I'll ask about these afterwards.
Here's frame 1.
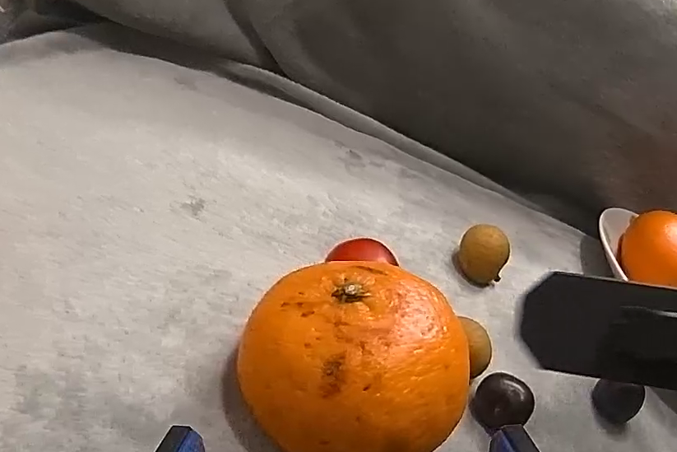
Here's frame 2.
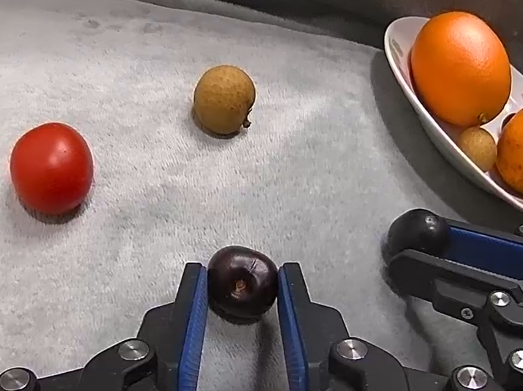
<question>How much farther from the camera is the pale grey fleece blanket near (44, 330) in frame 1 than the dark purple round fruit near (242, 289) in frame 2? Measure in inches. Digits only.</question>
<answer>1.0</answer>
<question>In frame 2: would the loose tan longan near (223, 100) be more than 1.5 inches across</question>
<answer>no</answer>
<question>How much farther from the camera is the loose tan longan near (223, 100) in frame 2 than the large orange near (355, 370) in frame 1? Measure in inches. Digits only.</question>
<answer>1.3</answer>
